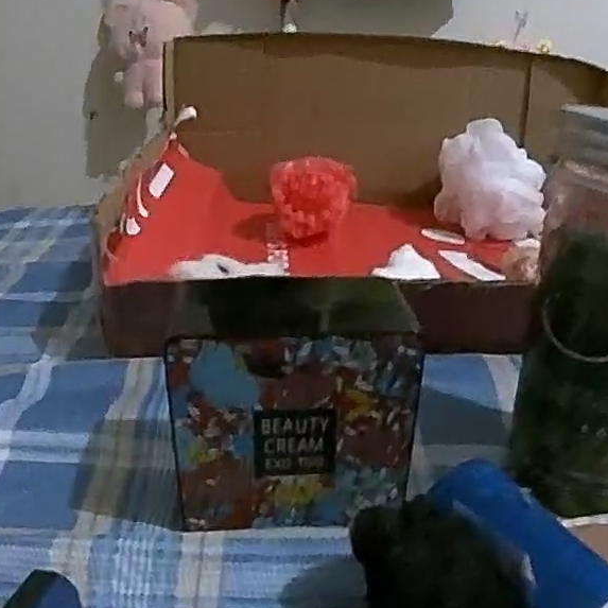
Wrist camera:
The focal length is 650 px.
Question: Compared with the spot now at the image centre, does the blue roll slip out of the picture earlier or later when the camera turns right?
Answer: Later.

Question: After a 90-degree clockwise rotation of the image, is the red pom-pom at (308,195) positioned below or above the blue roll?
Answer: Above.

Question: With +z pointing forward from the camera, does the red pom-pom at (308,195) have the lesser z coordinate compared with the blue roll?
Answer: No.

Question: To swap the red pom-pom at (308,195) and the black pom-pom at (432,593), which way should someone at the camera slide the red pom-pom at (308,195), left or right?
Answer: Right.

